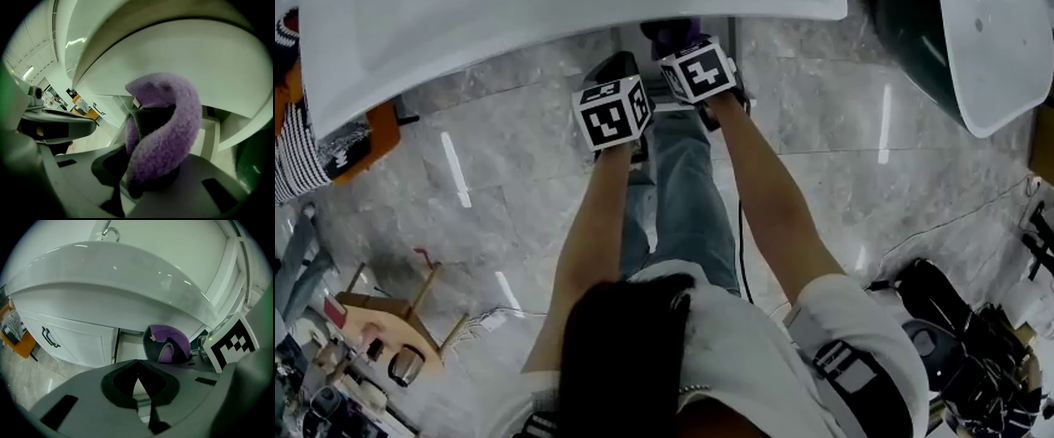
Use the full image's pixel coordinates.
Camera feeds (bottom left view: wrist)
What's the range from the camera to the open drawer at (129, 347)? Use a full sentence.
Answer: From the lens, the open drawer at (129, 347) is about 27 centimetres away.
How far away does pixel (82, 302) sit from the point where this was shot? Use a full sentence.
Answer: From the viewpoint of this photo, pixel (82, 302) is 9 centimetres away.
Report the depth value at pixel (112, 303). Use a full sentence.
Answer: The distance from the camera to pixel (112, 303) is 11 centimetres.
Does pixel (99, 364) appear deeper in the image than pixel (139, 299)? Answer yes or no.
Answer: yes
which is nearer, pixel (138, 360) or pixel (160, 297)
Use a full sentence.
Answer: Measured from the camera, the closer of pixel (138, 360) and pixel (160, 297) is pixel (160, 297).
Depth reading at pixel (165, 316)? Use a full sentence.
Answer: The camera sees pixel (165, 316) at a depth of 14 centimetres.
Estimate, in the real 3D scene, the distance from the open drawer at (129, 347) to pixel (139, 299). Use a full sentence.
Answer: The distance of the open drawer at (129, 347) from pixel (139, 299) is about 22 centimetres.
